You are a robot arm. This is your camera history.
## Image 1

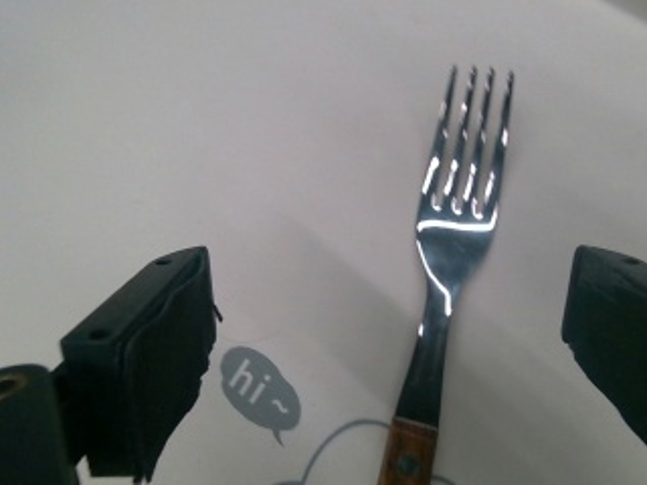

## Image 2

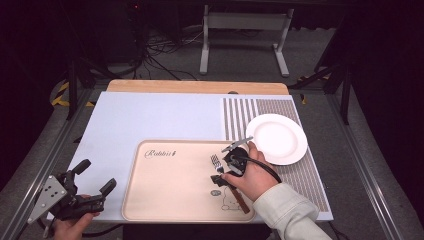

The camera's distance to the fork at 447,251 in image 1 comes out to 14.0 cm.
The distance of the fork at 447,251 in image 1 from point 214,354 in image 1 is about 8.5 cm.
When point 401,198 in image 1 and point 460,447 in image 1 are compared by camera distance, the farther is point 401,198 in image 1.
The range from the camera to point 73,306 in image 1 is 16.8 cm.
